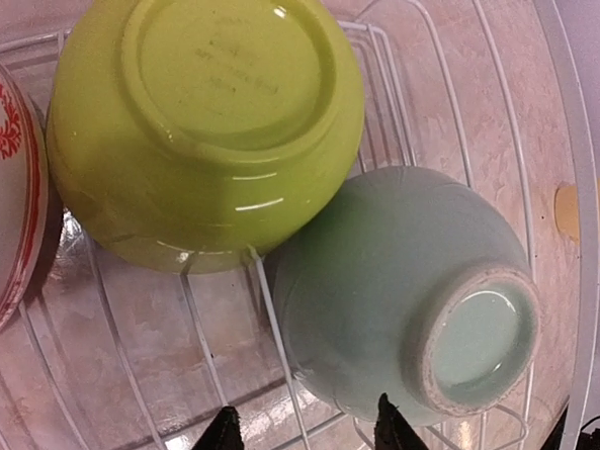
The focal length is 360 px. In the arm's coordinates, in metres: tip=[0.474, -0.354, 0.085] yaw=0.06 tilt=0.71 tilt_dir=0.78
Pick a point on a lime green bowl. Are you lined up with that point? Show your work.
Lime green bowl: at (206, 116)
Where the gripper would land if it went straight down: (221, 354)
Offset right in the image ≈ -0.027 m
Offset up in the image ≈ 0.080 m
Image right, in the arm's axes = (cos(yaw), sin(yaw)) = (cos(0.06), sin(0.06)) = (0.998, 0.060)
Image up, in the arm's axes = (-sin(yaw), cos(yaw)) = (-0.060, 0.998)
Move = offset right · image right + offset up · image up = -0.027 · (0.998, 0.060) + 0.080 · (-0.060, 0.998) = (-0.032, 0.078) m
Goal = tip + move = (0.474, -0.354) + (-0.032, 0.078) = (0.442, -0.276) m
Distance to move = √((-0.032)² + 0.078²) = 0.084 m
Lined up (within 0.02 m)? 0.084 ≥ 0.02, so no
